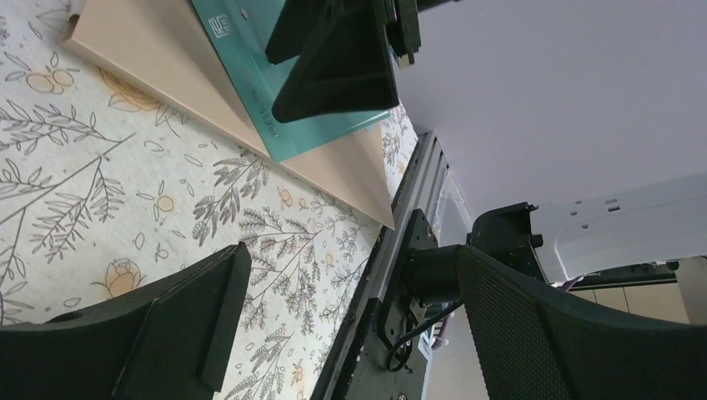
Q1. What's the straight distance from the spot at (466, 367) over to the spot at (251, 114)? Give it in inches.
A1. 18 inches

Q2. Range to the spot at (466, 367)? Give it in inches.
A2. 20 inches

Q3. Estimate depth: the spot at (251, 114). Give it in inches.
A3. 10 inches

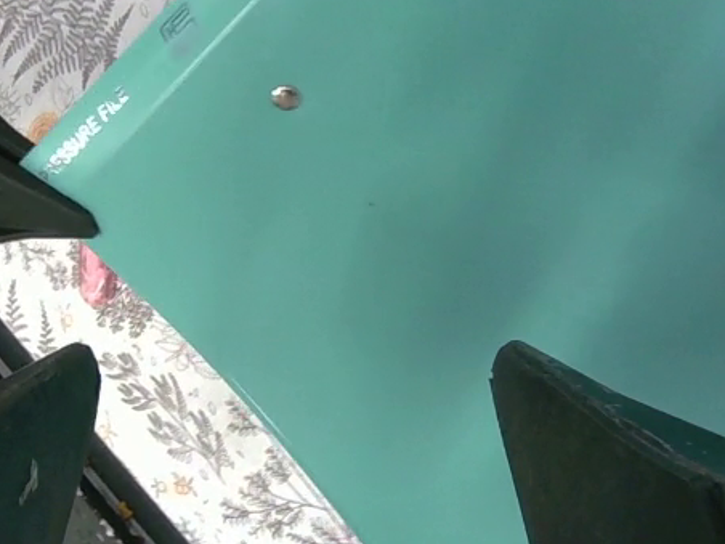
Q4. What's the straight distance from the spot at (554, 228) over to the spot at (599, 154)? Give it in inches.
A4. 1 inch

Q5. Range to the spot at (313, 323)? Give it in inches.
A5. 10 inches

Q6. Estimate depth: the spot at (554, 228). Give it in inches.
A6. 9 inches

